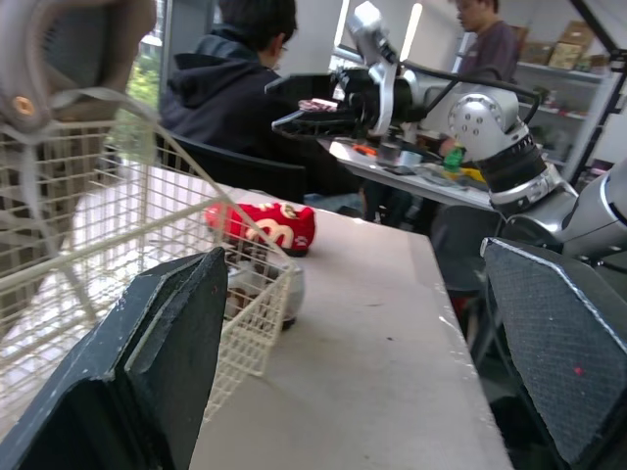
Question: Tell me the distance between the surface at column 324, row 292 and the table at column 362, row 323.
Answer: My estimate is 6.8 cm.

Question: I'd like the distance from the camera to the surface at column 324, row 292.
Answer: Roughly 48.4 cm.

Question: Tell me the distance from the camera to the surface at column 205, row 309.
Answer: Close to 8.2 cm.

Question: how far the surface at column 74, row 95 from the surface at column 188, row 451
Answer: Just about 20.6 cm.

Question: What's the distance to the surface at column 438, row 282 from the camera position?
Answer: Roughly 58.3 cm from the viewpoint.

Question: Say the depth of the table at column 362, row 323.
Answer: Approximately 44.1 cm.

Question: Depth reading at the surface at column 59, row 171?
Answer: I'd estimate 22.8 cm.

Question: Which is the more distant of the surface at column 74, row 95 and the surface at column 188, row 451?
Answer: I'd go with the surface at column 74, row 95.

